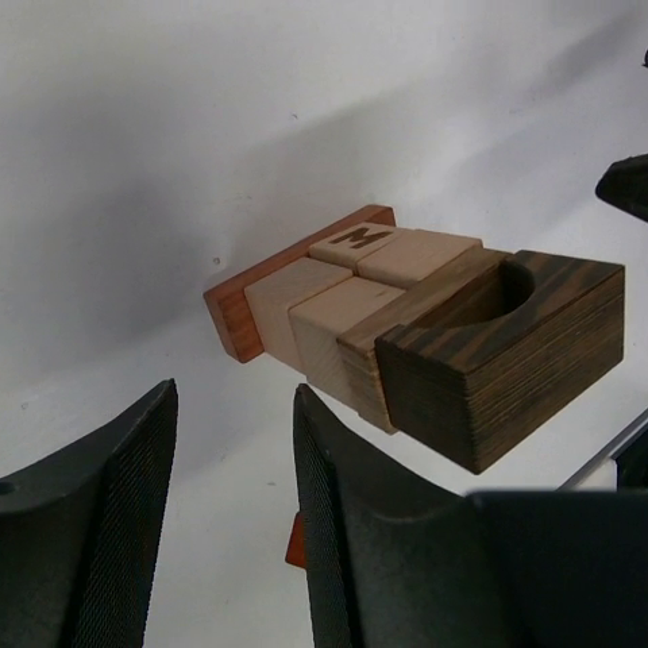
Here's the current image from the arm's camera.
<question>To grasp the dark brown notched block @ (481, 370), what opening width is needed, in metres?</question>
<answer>Roughly 0.039 metres.</answer>
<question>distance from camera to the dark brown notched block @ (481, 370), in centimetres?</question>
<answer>Roughly 11.3 centimetres.</answer>
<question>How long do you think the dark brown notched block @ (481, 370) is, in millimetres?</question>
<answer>Roughly 67 millimetres.</answer>
